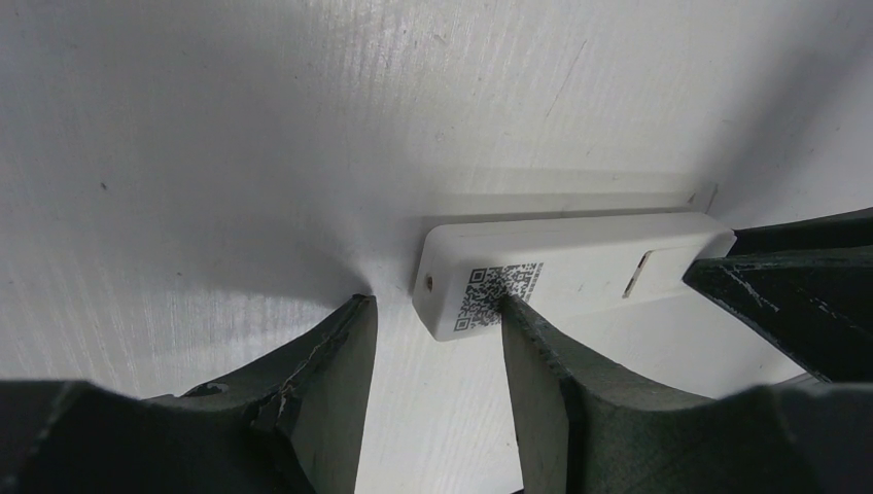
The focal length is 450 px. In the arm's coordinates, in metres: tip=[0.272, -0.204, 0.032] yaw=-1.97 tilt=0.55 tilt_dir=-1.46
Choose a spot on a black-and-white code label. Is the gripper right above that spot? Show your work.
Black-and-white code label: at (495, 282)
Where the gripper would land: (438, 306)
Gap right in the image ≈ 0.016 m
Gap up in the image ≈ 0.011 m
Image right, in the arm's axes = (cos(yaw), sin(yaw)) = (cos(-1.97), sin(-1.97)) = (-0.389, -0.921)
Image up, in the arm's axes = (-sin(yaw), cos(yaw)) = (0.921, -0.389)
Move = gap right × image right + gap up × image up = 0.016 × (-0.389, -0.921) + 0.011 × (0.921, -0.389) = (0.004, -0.019) m
Target = tip + move = (0.272, -0.204) + (0.004, -0.019) = (0.276, -0.223) m
Length of the move = √(0.004² + (-0.019)²) = 0.019 m
Lined up (within 0.02 m)? 0.019 < 0.02, so yes
